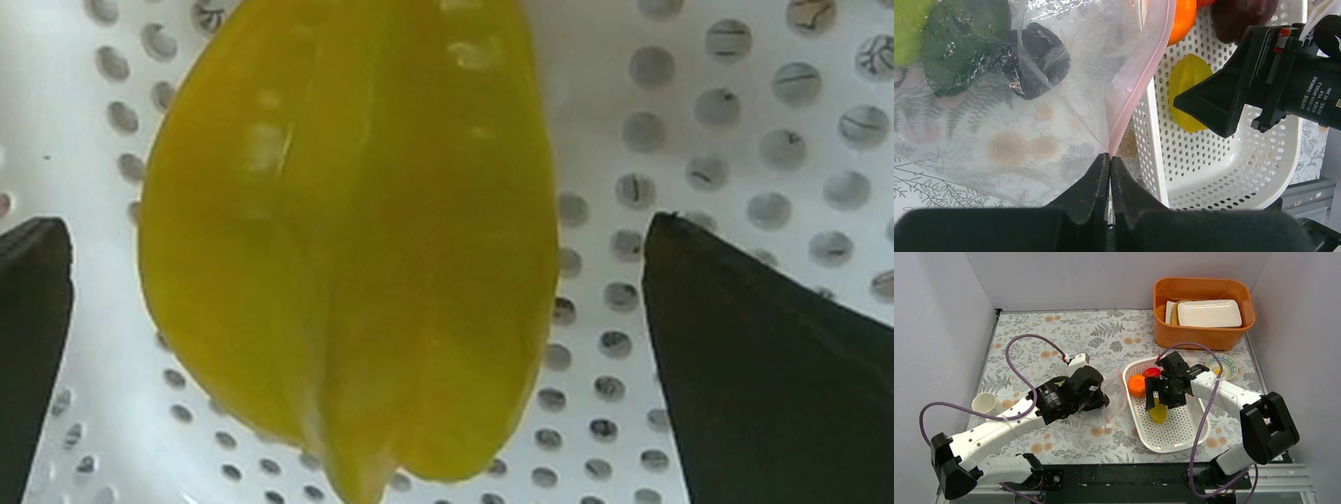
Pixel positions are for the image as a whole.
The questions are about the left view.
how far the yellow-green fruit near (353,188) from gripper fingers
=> 2.8 cm
